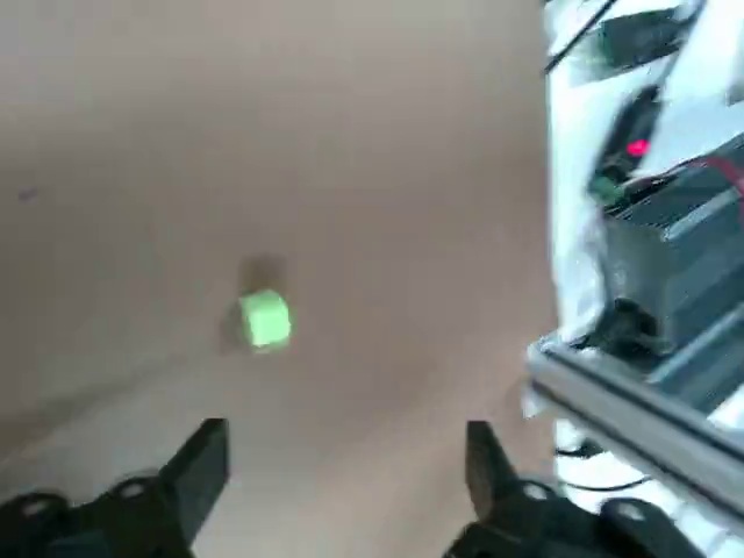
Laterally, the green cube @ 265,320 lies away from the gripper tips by 5.1 cm to the left.
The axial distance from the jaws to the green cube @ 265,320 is 8.6 cm.
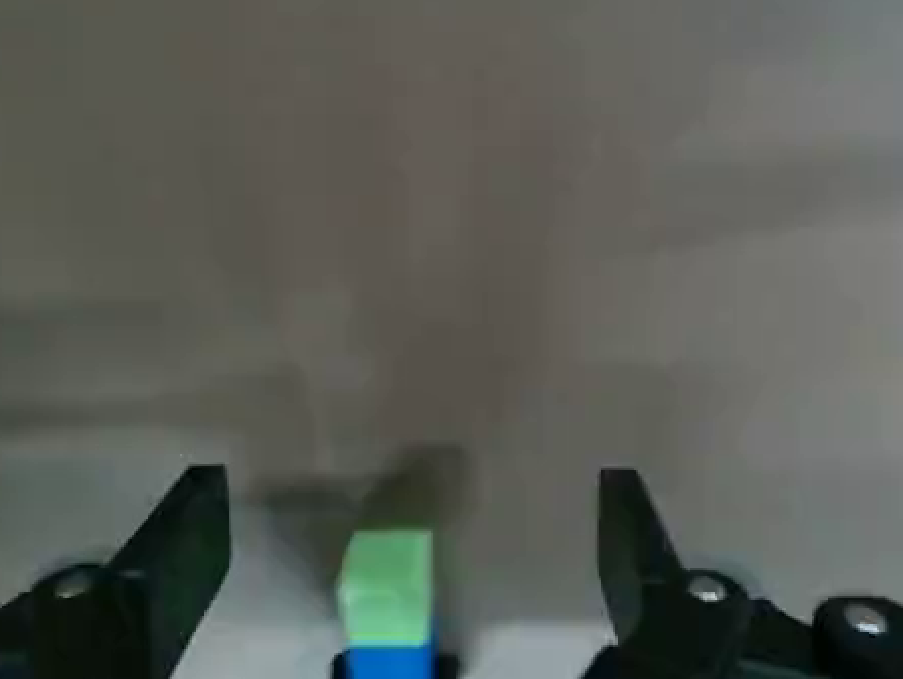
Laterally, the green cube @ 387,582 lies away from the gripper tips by 0.8 cm to the left.
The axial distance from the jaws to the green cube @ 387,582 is 1.8 cm.
